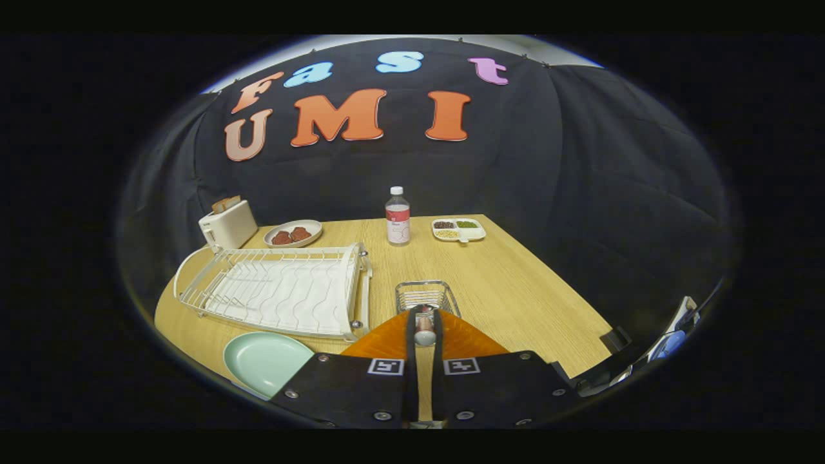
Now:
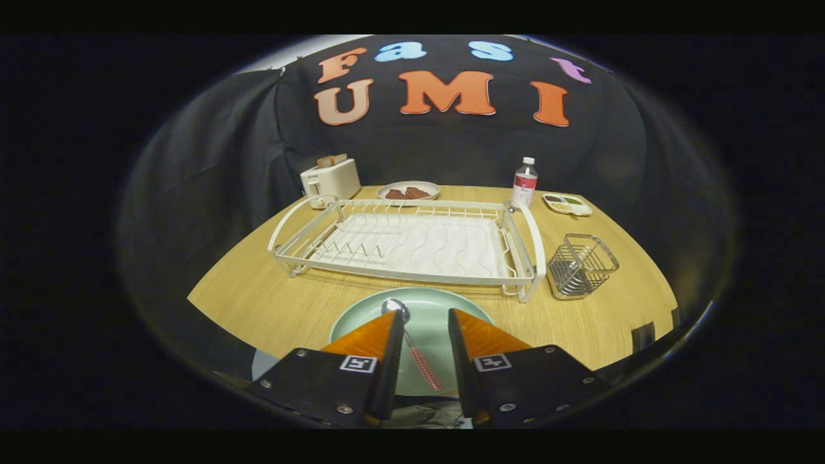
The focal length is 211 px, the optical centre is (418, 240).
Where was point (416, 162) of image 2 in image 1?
[307, 195]
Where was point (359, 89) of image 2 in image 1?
[259, 121]
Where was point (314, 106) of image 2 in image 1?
[223, 140]
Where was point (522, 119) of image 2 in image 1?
[414, 138]
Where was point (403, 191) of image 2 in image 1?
[290, 232]
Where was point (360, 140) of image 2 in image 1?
[258, 176]
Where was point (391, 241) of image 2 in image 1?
[264, 287]
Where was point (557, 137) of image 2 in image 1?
[452, 153]
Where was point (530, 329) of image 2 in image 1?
hidden
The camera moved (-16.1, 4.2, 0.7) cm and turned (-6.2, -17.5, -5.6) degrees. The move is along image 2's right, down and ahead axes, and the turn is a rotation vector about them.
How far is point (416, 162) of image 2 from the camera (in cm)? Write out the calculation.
Match in image 1: (307, 195)
Lens distortion: too large to triangulate
Depth ≈ 77.3 cm
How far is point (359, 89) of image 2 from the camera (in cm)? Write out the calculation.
Match in image 1: (259, 121)
Lens distortion: too large to triangulate
Depth ≈ 58.8 cm
